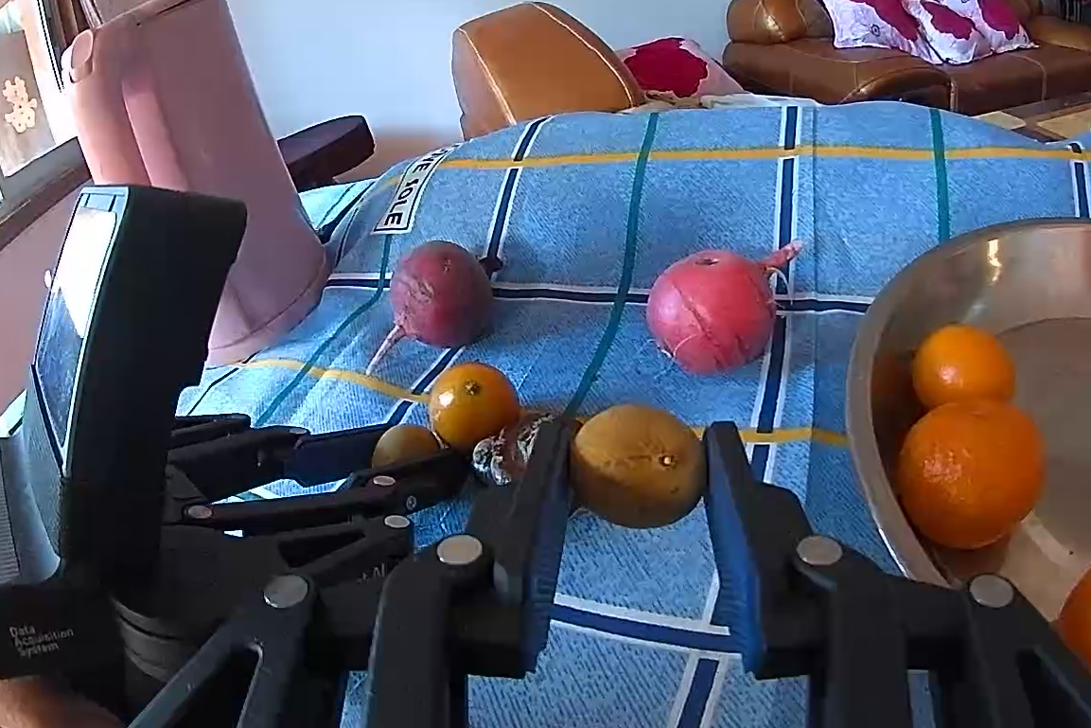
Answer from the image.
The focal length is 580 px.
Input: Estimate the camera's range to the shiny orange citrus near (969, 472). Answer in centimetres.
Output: Around 13.3 centimetres.
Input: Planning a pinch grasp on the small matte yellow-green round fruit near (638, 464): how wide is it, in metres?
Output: Probably around 0.026 metres.
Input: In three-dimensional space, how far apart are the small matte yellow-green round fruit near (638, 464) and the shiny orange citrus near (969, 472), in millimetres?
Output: Around 96 millimetres.
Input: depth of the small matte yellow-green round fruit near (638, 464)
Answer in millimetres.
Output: The depth is 106 millimetres.
